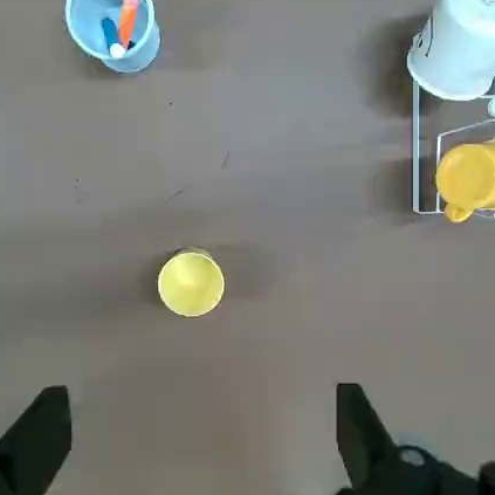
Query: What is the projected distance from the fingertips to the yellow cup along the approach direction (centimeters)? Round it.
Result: 40 centimeters
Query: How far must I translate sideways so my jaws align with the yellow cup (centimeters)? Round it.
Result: Left 4 centimeters
